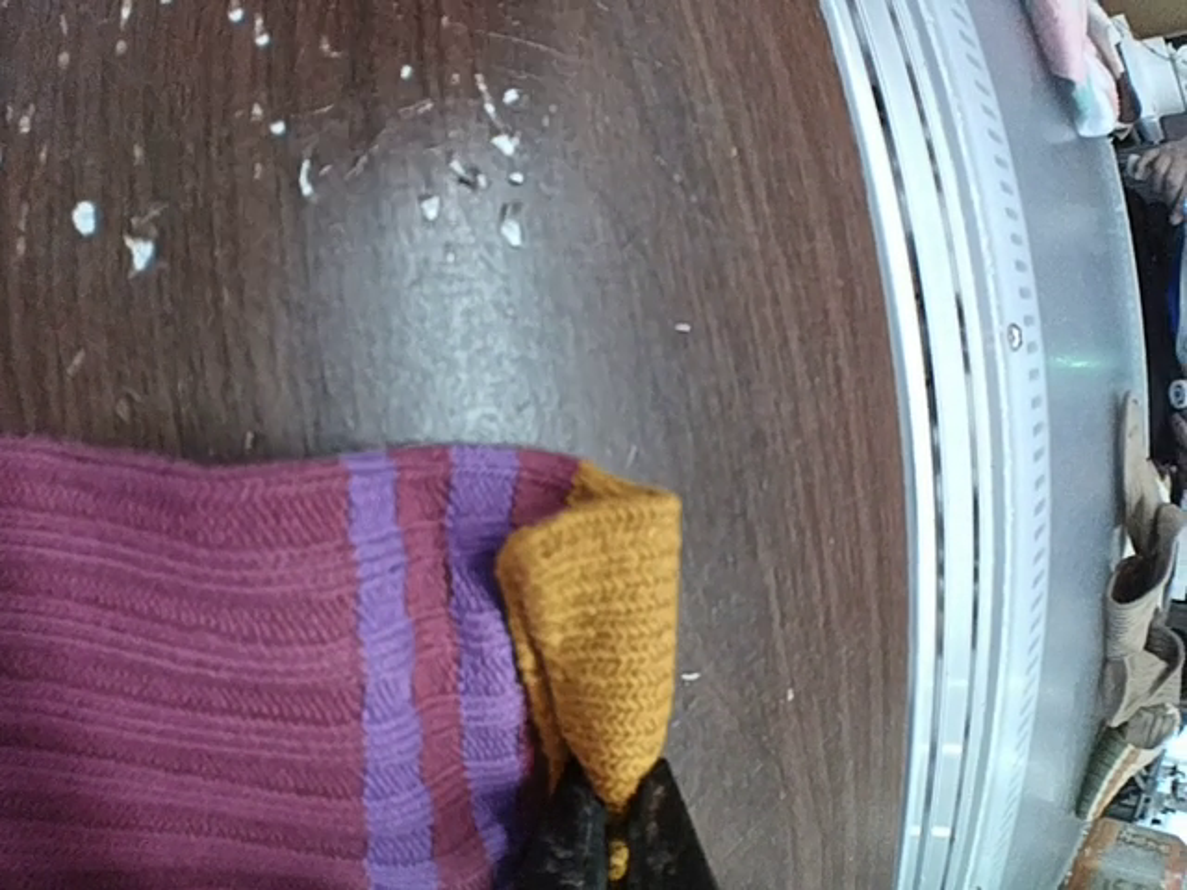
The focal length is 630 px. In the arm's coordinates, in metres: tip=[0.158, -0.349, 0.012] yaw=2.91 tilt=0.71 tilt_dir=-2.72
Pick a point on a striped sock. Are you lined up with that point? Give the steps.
Striped sock: pixel (186, 649)
Spot straight below the gripper: (587, 765)
Offset right in the picture: about -0.060 m
Offset up in the picture: about 0.034 m
Picture right, in the arm's axes = (cos(yaw), sin(yaw)) = (cos(2.91), sin(2.91)) = (-0.973, 0.230)
Picture up, in the arm's axes = (-sin(yaw), cos(yaw)) = (-0.230, -0.973)
Move = offset right * picture right + offset up * picture up = -0.060 * (-0.973, 0.230) + 0.034 * (-0.230, -0.973) = (0.051, -0.047) m
Target = tip + move = (0.158, -0.349) + (0.051, -0.047) = (0.209, -0.396) m
Distance to move = sqrt(0.051^2 + (-0.047)^2) = 0.069 m
Lined up (within 0.02 m)? 0.069 >= 0.02, so no
